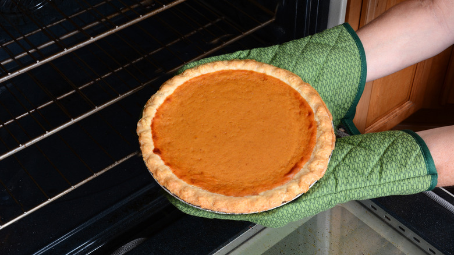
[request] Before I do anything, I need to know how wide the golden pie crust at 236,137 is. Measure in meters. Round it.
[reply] 0.25
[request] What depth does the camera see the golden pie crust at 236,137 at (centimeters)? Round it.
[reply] 77
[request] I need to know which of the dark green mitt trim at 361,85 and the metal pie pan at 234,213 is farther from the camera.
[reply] dark green mitt trim
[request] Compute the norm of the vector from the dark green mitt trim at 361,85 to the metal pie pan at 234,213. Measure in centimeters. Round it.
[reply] 30
